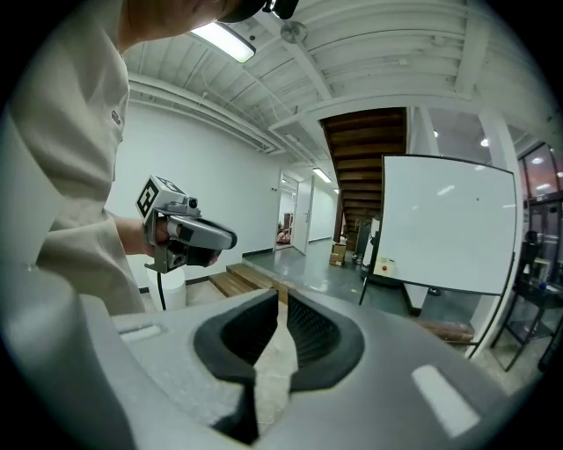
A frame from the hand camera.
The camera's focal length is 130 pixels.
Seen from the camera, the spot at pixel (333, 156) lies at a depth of 2.18 m.
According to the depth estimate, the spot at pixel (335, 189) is 4.83 m from the camera.
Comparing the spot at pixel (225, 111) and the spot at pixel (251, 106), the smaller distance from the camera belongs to the spot at pixel (225, 111).
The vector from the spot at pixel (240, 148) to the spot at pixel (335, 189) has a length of 3.84 m.
